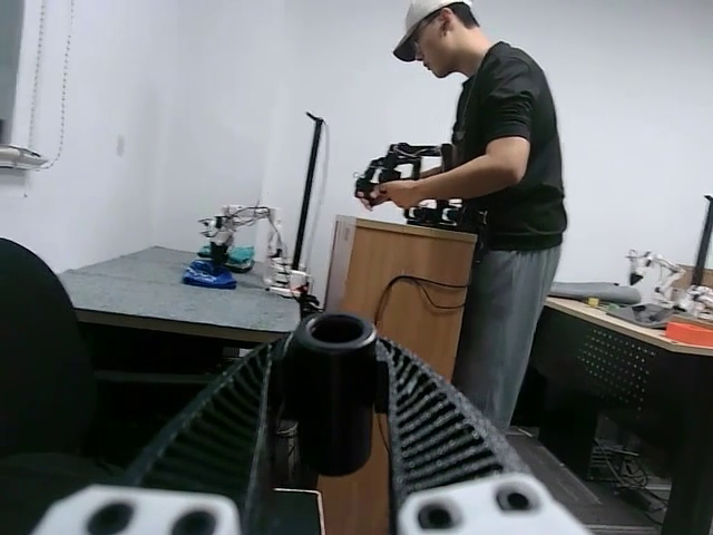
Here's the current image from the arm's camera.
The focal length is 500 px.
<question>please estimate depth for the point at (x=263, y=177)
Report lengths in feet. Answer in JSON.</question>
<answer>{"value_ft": 6.8}</answer>
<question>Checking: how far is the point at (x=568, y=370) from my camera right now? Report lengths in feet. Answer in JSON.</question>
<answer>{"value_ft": 7.4}</answer>
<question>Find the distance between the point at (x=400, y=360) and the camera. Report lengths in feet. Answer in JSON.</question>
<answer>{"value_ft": 0.4}</answer>
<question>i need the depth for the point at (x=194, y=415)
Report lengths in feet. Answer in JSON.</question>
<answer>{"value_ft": 0.3}</answer>
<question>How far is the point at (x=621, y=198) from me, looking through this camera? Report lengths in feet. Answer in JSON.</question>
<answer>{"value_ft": 8.0}</answer>
